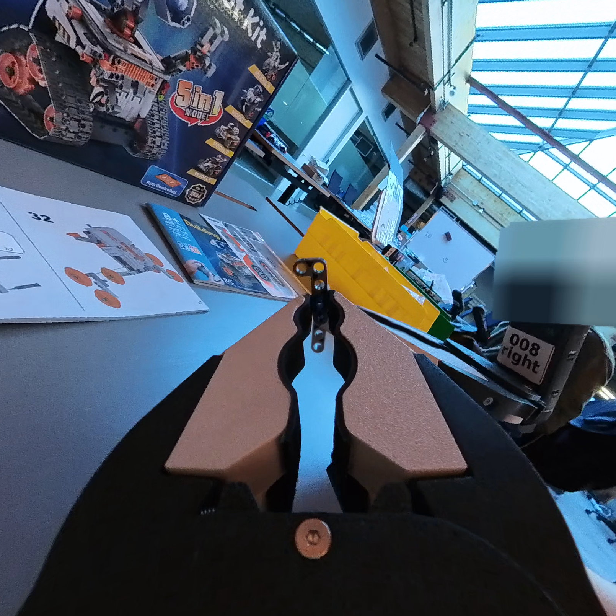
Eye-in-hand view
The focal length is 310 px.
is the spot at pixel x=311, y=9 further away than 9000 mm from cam No.
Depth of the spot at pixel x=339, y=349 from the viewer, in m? 0.104 m.
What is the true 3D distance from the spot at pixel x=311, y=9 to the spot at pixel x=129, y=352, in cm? ~593.4 cm
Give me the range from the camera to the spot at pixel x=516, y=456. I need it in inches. About 2.5 in from the camera.
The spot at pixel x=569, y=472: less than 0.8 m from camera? No.
